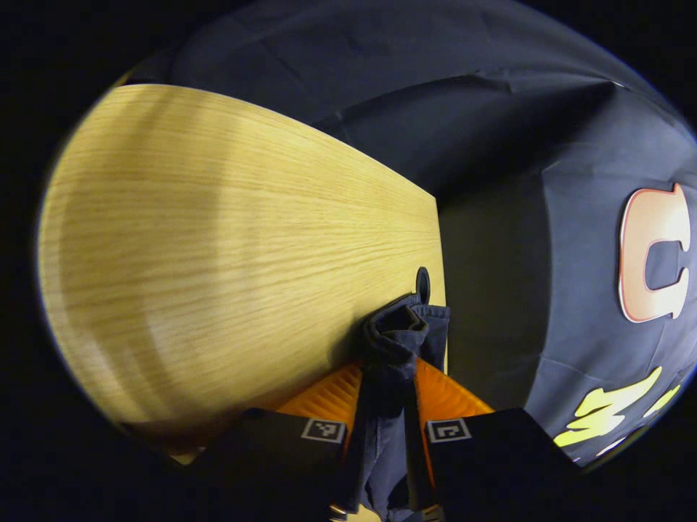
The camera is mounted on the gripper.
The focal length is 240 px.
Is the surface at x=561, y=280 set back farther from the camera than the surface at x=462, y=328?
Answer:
No
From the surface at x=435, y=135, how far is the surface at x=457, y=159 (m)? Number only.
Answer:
0.065
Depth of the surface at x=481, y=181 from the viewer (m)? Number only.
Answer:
0.295
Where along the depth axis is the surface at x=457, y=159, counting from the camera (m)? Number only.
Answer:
0.313
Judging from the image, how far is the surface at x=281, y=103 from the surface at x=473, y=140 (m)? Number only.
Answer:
0.350
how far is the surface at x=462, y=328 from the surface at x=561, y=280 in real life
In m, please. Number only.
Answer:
0.186
